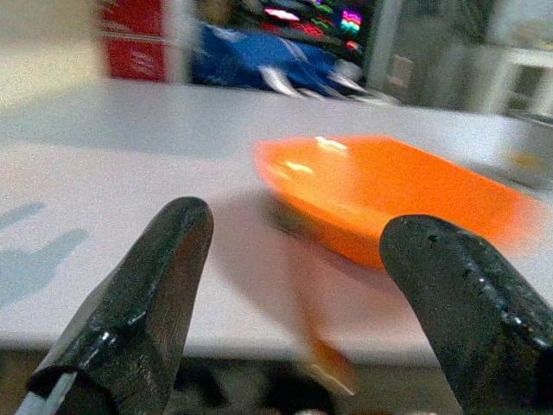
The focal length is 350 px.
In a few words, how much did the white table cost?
Can't tell from the photo
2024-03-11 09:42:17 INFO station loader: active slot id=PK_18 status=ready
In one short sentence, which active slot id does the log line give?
The active slot id is PK_18.
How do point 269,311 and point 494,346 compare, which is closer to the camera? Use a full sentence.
Looking at point 269,311 and point 494,346, what sits nearer the lens is point 494,346.
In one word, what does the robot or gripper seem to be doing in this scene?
Reaching
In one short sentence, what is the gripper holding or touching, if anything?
The gripper doesn't appear to be holding anything.
